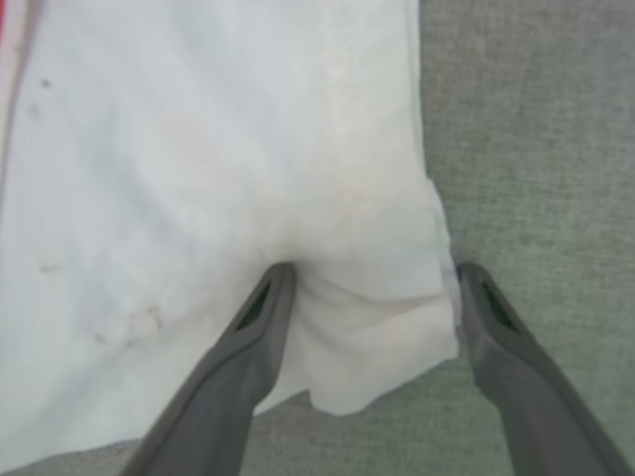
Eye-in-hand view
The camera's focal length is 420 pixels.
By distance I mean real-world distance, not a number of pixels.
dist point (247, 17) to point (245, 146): 1.0 in
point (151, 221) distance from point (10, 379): 2.1 in
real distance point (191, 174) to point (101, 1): 1.6 in
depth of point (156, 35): 3.6 in
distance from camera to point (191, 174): 3.7 in
